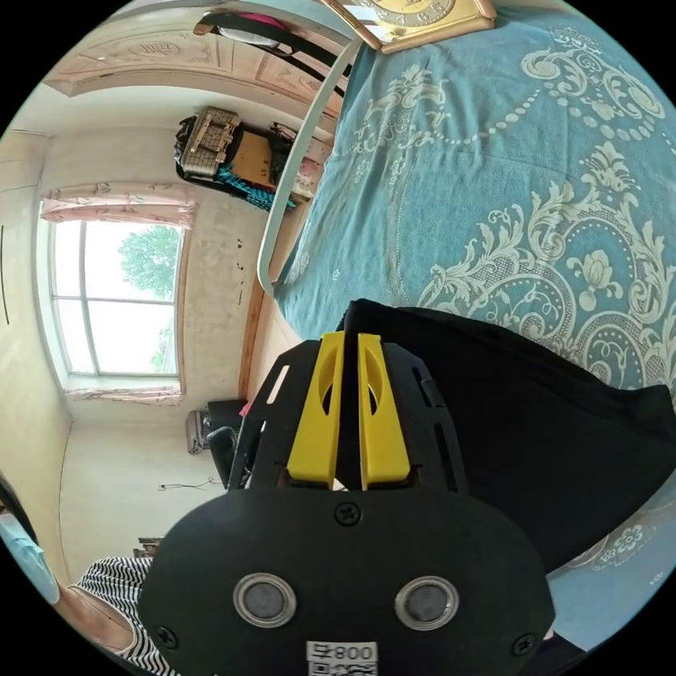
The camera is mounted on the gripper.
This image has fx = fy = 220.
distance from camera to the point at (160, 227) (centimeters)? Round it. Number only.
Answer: 212
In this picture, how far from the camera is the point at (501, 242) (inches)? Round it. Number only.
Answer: 9
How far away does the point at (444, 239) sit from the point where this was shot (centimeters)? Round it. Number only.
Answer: 29
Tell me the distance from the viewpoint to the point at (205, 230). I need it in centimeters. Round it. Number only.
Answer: 238
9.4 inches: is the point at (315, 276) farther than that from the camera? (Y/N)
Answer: Y
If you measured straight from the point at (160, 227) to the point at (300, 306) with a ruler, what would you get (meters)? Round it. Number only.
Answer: 2.91
